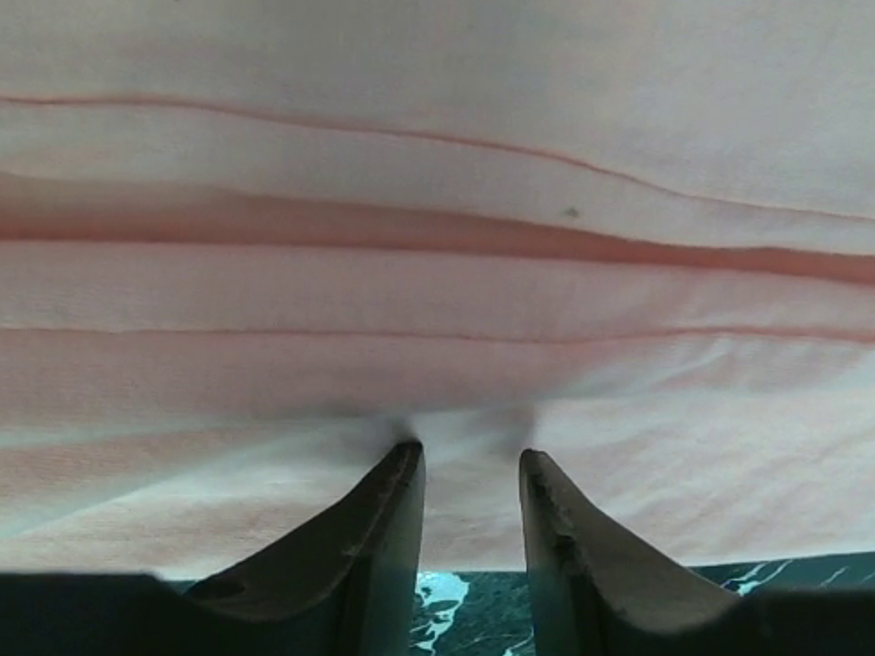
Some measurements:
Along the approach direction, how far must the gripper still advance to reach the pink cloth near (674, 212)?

1.3 centimeters

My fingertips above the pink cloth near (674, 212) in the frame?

no

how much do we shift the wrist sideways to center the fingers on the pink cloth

3.4 centimeters to the right

